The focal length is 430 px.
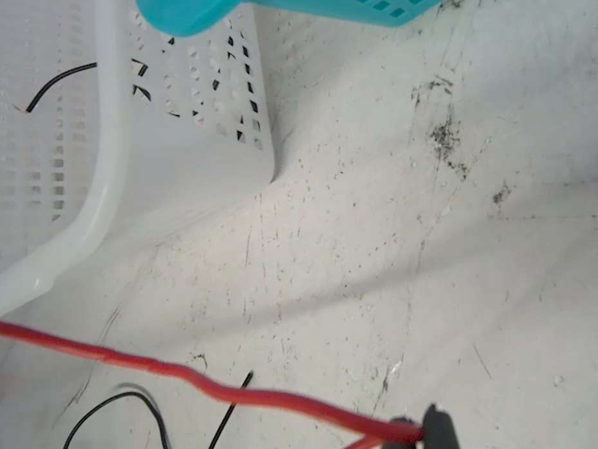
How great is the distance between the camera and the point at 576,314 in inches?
5.59

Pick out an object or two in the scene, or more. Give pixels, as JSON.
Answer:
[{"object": "red cable", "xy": [179, 373]}]

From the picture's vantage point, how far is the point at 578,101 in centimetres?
14.2

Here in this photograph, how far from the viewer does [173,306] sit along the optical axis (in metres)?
0.33

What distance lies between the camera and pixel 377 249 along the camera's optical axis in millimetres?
210

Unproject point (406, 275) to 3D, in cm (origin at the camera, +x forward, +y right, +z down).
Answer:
(19.7, 5.0, 2.2)

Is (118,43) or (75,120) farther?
(75,120)

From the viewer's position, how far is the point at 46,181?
384 millimetres

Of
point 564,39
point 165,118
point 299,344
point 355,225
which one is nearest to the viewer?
point 564,39

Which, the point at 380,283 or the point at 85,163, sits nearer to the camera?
the point at 380,283

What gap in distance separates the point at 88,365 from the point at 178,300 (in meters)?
0.13

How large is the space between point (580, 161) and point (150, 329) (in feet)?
1.00

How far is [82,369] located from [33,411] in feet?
0.34

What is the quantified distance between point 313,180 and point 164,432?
19.7cm

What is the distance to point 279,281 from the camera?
0.26 metres

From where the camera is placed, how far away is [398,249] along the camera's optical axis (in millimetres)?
200

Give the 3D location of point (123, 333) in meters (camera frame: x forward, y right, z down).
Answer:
(0.379, -0.123, 0.074)

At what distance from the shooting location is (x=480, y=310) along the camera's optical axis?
17.0 cm
